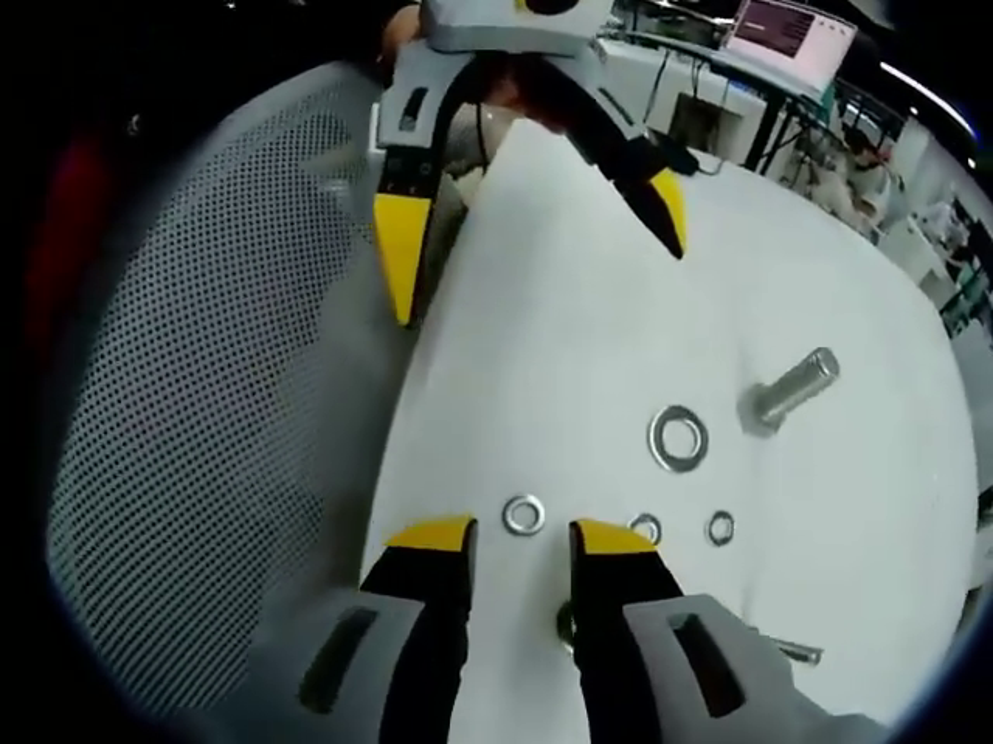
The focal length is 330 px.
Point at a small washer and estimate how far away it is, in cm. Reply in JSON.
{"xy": [525, 513], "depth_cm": 14.0}
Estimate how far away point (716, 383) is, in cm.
16.7
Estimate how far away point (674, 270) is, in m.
0.21
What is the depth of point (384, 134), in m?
0.09
